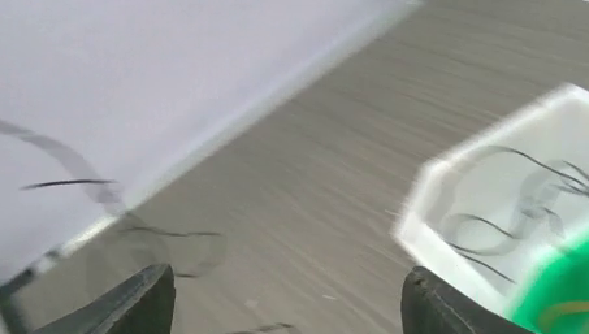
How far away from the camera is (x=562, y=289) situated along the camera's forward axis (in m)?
0.34

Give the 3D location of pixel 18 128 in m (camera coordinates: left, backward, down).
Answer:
(0.301, -0.616, -0.042)

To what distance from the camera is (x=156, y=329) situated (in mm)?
130

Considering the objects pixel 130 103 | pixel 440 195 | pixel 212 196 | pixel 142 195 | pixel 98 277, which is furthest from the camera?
pixel 130 103

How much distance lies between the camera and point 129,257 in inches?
22.41

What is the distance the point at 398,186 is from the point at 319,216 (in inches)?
3.15

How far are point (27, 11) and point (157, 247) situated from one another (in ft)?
0.90

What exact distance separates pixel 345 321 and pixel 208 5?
441 millimetres

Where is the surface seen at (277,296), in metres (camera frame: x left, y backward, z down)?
(0.014, -0.474, 0.111)

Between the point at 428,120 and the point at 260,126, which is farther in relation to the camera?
the point at 260,126

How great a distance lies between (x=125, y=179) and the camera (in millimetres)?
718

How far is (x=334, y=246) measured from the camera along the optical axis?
499mm

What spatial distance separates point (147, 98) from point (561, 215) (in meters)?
0.48

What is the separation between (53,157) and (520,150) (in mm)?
500

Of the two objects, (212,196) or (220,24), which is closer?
(212,196)

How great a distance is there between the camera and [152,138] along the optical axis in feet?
2.37

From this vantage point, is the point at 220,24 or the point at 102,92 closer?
the point at 102,92

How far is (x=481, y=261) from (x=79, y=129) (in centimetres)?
46.9

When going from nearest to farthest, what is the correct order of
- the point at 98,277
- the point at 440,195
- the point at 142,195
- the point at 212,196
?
the point at 440,195
the point at 98,277
the point at 212,196
the point at 142,195

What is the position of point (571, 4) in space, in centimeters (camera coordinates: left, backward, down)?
(-32.9, -67.9, -19.2)

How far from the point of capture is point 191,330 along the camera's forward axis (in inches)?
18.63

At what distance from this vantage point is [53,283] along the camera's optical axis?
22.50 inches

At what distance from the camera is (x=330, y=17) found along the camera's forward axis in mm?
831
